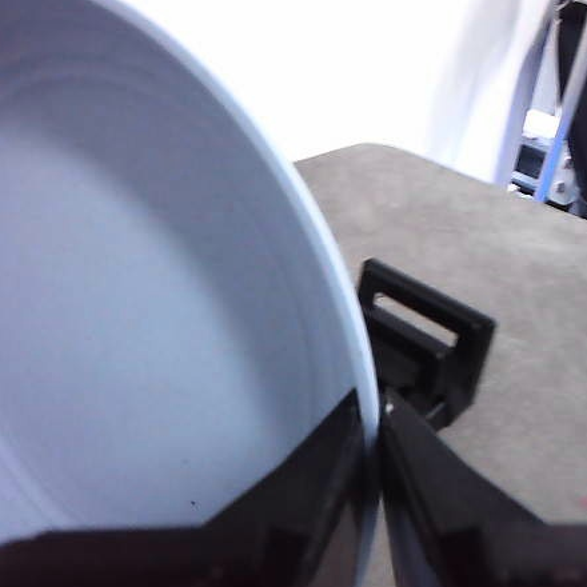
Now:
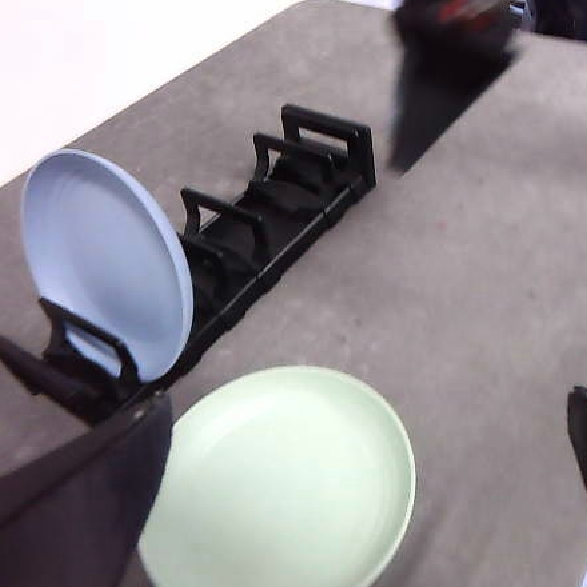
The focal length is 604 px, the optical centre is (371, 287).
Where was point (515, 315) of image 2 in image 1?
out of view
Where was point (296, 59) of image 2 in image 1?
[359, 202]
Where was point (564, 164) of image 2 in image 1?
out of view
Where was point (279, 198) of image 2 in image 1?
hidden
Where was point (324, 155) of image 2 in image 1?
[433, 352]
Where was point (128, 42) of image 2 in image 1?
hidden
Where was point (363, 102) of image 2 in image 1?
[445, 273]
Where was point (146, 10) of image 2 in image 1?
hidden
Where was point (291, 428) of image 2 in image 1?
out of view
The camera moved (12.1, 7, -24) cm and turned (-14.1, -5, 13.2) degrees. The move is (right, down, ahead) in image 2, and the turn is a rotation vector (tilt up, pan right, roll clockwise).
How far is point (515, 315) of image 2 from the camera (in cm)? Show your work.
Same point in image 1: out of view, so can't triangulate
Depth by eye: about 55.3 cm
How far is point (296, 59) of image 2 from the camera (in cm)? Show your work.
Same point in image 1: (359, 202)
Lens distortion: small
Without the rotation = (359, 202) rotated by (14.1, 5, -13.2) degrees = (374, 42)
Parallax in x = 374 - 296 = 78 px
Pixels from centre = 374 - 371 = 3 px
Depth = (focal length * move right - pixels from centre * move ahead) / parallax = (604 * 12.1 - 3 * (-24)) / 78 = (7308.4 - (-72)) / 78 = 7380.4 / 78 = 94.6 cm
